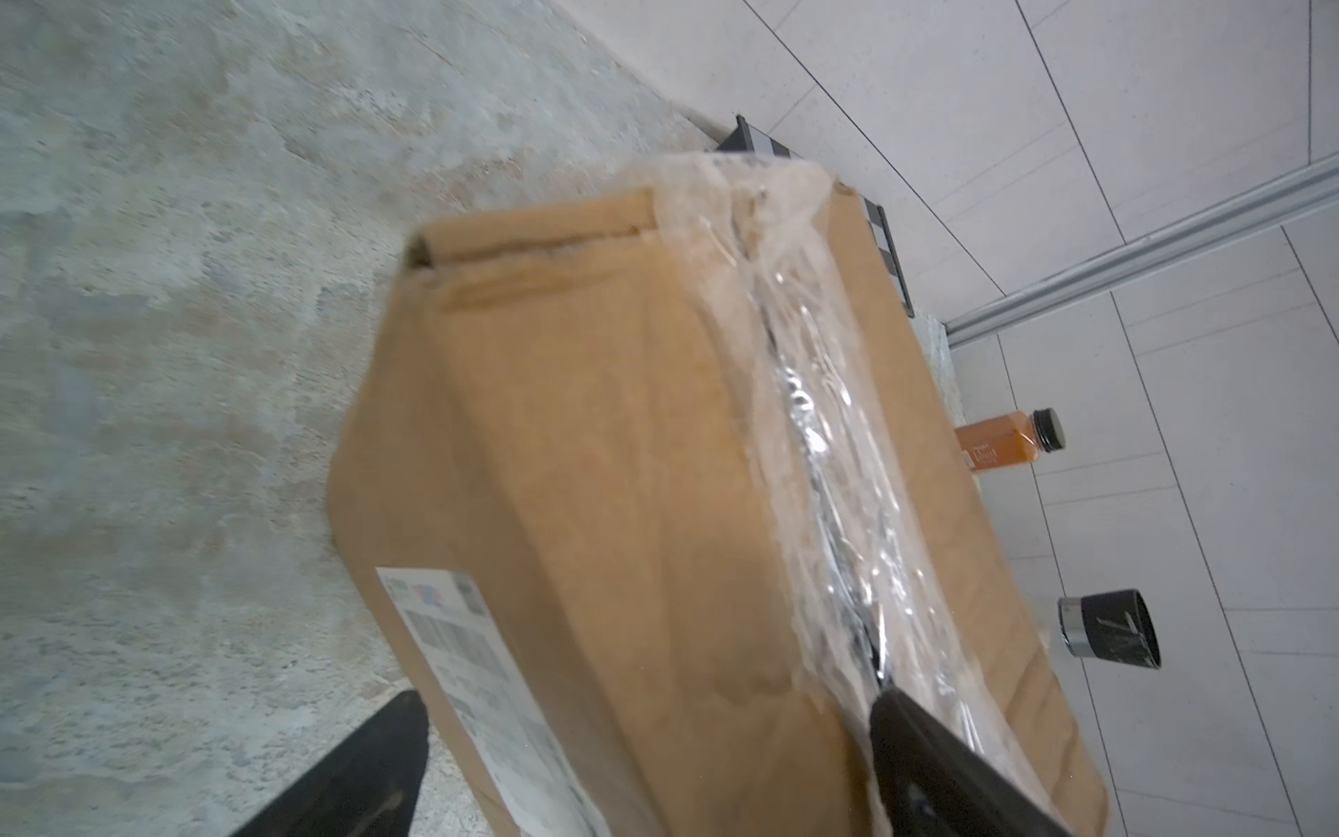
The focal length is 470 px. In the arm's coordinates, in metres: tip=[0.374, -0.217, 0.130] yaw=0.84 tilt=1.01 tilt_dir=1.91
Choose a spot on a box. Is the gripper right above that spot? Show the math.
Box: pixel (616, 471)
Where the gripper would land: (642, 716)
Offset right in the picture ~ -0.026 m
Offset up in the picture ~ 0.036 m
Picture right, in the arm's axes = (cos(yaw), sin(yaw)) = (cos(0.84), sin(0.84)) = (0.667, 0.745)
Picture up, in the arm's axes = (-sin(yaw), cos(yaw)) = (-0.745, 0.667)
Move = offset right * picture right + offset up * picture up = -0.026 * (0.667, 0.745) + 0.036 * (-0.745, 0.667) = (-0.044, 0.005) m
New position = tip + move = (0.374, -0.217) + (-0.044, 0.005) = (0.330, -0.212) m
Length of the move = sqrt((-0.044)**2 + 0.005**2) = 0.044 m
Lined up (within 0.02 m)? 0.044 >= 0.02, so no
